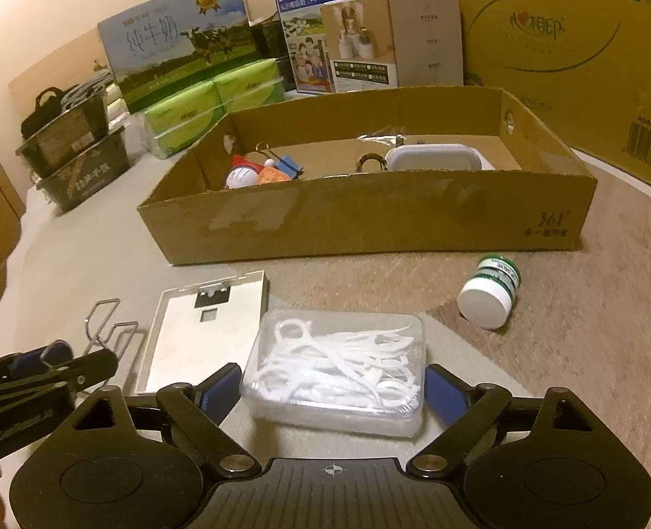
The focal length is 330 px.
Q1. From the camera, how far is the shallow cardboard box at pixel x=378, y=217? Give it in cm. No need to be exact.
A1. about 20cm

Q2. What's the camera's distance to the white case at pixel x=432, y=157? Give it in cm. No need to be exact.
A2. about 20cm

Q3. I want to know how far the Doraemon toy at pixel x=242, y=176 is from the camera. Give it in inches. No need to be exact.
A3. about 10in

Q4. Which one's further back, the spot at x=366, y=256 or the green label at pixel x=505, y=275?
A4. the spot at x=366, y=256

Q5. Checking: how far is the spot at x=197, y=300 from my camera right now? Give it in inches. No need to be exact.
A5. about 9in

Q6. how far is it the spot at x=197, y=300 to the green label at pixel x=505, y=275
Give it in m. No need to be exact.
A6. about 0.20m

